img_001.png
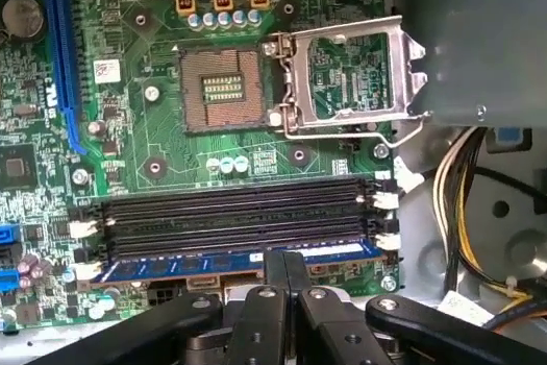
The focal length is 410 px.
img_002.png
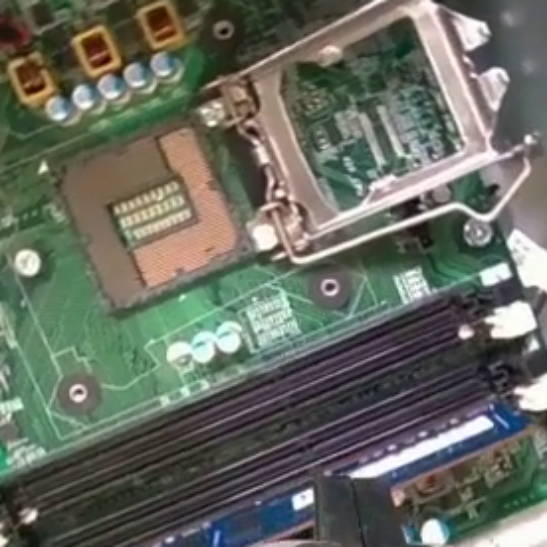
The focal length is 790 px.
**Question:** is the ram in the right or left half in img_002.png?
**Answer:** right

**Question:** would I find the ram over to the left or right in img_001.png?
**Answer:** left

